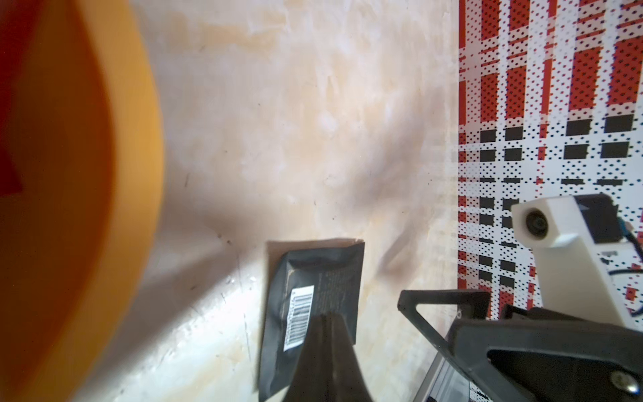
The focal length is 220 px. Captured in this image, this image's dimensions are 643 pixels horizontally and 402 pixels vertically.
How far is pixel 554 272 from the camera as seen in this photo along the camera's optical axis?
6.31 inches

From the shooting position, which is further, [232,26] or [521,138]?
[521,138]

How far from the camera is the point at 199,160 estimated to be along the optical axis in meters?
0.10

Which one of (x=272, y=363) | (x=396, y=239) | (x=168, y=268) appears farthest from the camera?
(x=396, y=239)

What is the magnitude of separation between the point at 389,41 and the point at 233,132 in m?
0.16

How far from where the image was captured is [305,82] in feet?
0.43

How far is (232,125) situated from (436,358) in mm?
419

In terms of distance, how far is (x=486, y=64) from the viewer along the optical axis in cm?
35.1

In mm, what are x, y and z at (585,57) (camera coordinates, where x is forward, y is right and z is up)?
(284, 331, 168)

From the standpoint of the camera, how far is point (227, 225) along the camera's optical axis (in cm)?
10.6

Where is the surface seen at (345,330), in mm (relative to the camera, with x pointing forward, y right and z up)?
(82, 8, -45)

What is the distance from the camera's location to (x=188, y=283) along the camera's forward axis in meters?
0.10

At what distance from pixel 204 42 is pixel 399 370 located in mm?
322

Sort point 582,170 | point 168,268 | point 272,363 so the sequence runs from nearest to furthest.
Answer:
point 168,268
point 272,363
point 582,170

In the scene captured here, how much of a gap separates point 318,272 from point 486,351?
0.09 metres

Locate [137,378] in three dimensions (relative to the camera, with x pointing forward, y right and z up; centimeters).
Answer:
(8.6, -7.2, -6.5)

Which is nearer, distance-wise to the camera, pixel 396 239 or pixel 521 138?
pixel 396 239

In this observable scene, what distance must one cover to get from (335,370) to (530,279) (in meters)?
0.48

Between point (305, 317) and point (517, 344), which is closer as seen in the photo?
point (517, 344)

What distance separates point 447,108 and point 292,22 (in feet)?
0.84

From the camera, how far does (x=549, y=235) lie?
15.3cm

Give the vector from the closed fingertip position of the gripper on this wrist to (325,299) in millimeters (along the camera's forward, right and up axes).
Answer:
(58, 1, -14)

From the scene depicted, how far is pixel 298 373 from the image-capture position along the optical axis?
0.06 metres

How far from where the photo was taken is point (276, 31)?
0.12 meters

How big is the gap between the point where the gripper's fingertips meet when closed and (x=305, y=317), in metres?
0.05

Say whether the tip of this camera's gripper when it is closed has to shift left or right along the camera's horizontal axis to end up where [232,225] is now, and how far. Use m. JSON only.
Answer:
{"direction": "left", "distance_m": 0.044}

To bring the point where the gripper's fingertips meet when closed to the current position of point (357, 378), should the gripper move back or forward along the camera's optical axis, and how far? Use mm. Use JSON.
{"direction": "back", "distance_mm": 34}
